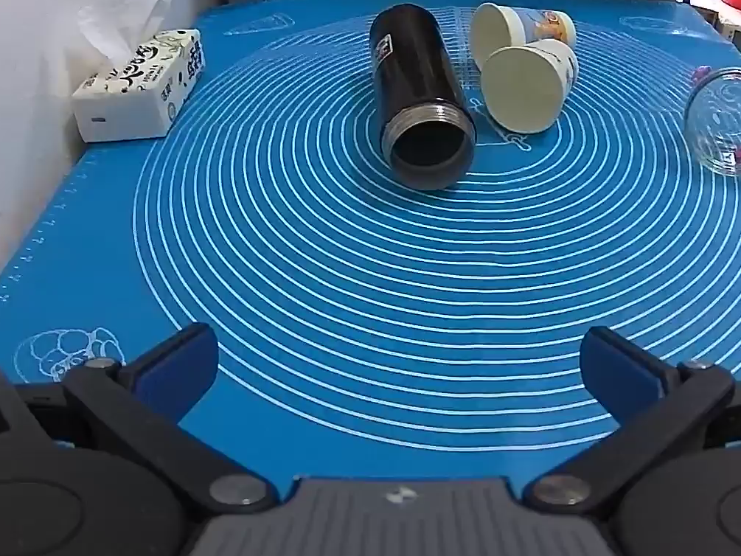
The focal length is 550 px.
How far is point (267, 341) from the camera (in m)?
0.29
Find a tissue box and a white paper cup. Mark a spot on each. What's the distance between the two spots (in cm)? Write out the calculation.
Tissue box: pixel (132, 101), depth ≈ 42.6 cm
White paper cup: pixel (529, 81), depth ≈ 40.6 cm
Difference in the image plane ≈ 32.8 cm
Depth difference = 42.6 - 40.6 = 2.0 cm
Straight-line distance = √(difference in the image plane² + depth difference²) = √(32.8² + 2.0²) = 32.9 cm
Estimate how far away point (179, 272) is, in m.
0.33
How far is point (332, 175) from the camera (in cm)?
40.1
